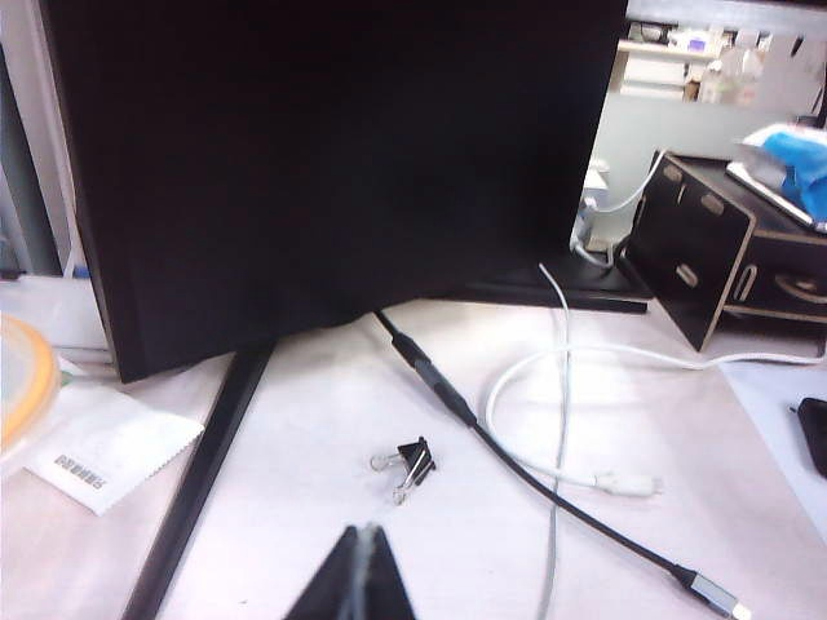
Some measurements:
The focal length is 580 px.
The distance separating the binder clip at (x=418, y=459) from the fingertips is 23.6 cm.
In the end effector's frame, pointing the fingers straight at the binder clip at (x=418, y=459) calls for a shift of 0.4 cm right and 15.1 cm down.
